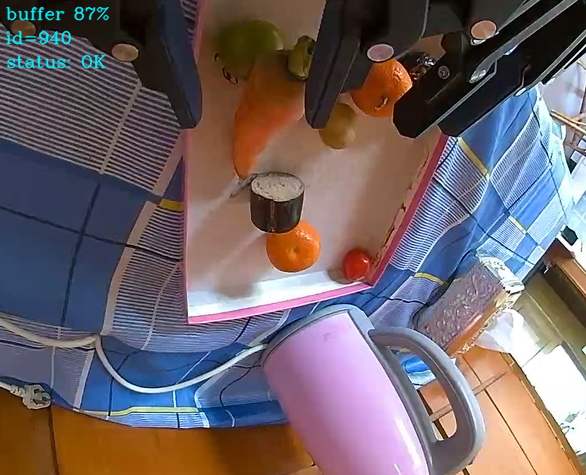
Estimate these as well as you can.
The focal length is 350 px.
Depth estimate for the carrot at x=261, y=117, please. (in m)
About 0.150 metres

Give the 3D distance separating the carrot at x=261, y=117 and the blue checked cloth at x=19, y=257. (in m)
About 0.198 metres

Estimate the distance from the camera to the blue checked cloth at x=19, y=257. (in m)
About 0.194 metres

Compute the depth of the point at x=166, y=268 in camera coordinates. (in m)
About 0.260 metres

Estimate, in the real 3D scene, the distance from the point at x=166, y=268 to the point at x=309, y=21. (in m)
About 0.202 metres

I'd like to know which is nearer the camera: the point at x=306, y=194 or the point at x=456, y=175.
The point at x=306, y=194

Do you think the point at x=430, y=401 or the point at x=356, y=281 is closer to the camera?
The point at x=356, y=281

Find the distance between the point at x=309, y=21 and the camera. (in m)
About 0.170 metres

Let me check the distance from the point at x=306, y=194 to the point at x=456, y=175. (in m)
About 0.184 metres

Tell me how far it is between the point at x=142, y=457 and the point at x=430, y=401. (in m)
About 0.668 metres

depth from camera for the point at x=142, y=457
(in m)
About 0.340 metres

